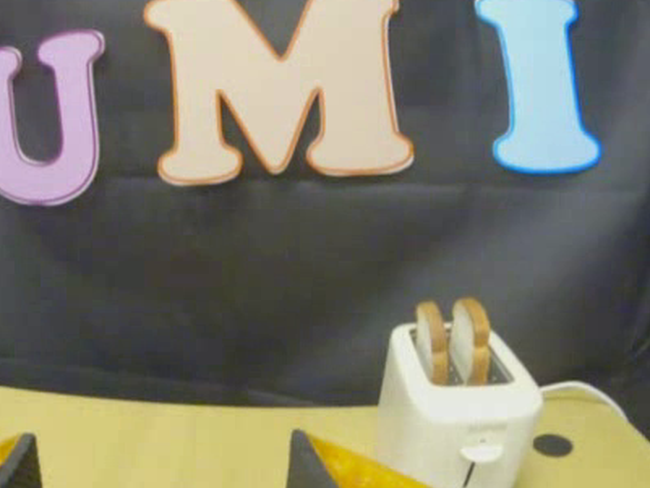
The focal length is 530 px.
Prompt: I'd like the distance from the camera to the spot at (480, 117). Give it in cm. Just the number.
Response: 73.7

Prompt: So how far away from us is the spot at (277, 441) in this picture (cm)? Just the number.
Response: 59.8

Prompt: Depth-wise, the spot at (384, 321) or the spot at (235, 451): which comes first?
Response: spot at (235, 451)

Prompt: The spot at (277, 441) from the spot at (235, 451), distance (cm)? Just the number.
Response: 5.5

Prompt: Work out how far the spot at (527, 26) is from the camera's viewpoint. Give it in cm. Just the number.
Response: 70.6

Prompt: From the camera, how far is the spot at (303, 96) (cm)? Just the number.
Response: 72.3

